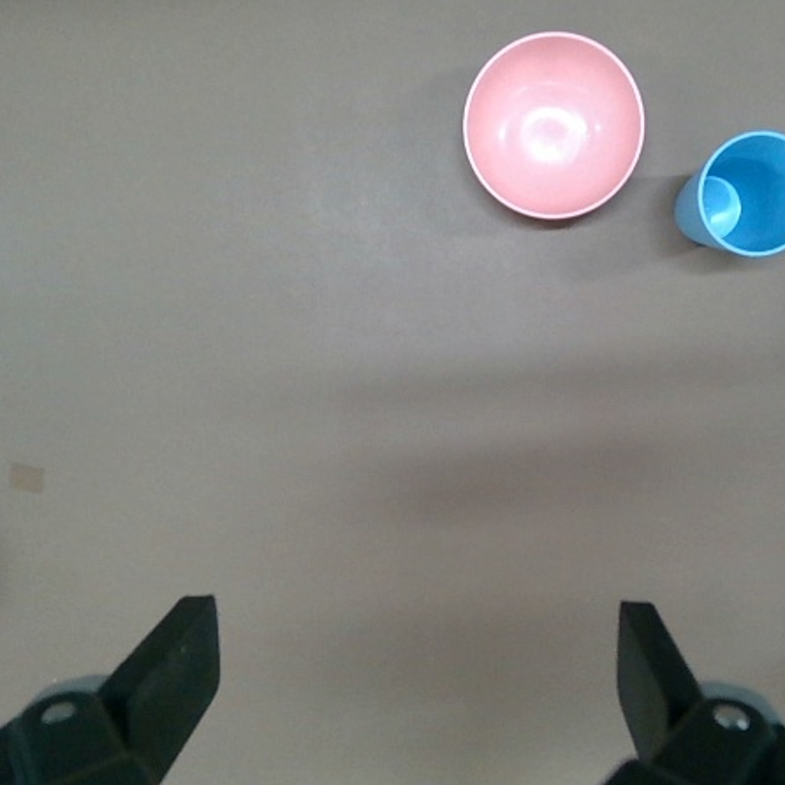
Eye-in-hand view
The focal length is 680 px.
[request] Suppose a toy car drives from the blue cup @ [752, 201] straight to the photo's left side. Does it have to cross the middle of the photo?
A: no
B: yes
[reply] B
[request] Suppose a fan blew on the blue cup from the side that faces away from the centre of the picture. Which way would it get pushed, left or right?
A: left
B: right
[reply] A
